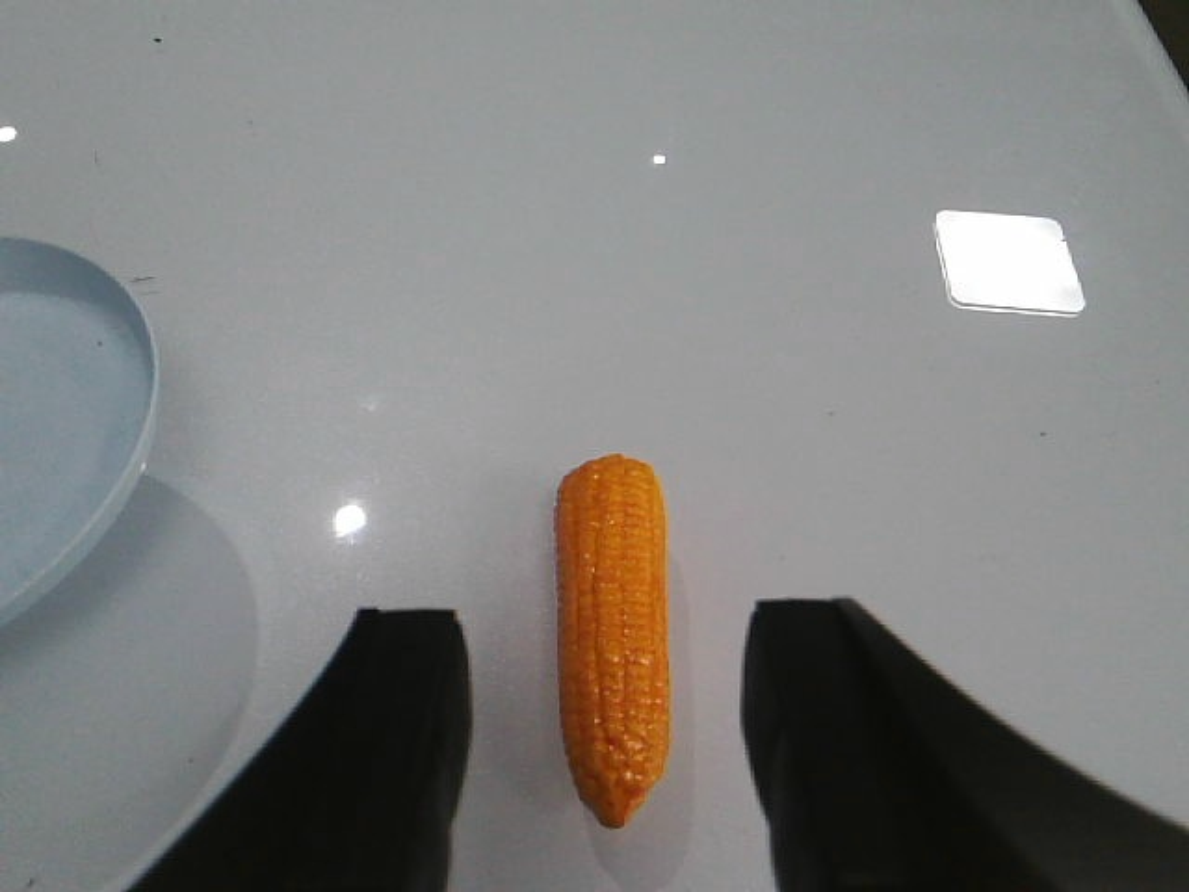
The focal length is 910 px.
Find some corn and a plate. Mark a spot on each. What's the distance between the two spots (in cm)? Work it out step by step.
Corn: pixel (608, 521), depth ≈ 34.2 cm
Plate: pixel (77, 339), depth ≈ 43.5 cm
Offset in the image plane ≈ 26.0 cm
Depth offset = 43.5 − 34.2 = 9.3 cm
Total distance = √(offset in the image plane² + depth offset²) = √(26.0² + 9.3²) = 27.6 cm
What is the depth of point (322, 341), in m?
0.448
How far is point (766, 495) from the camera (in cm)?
40.5
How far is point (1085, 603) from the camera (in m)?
0.381
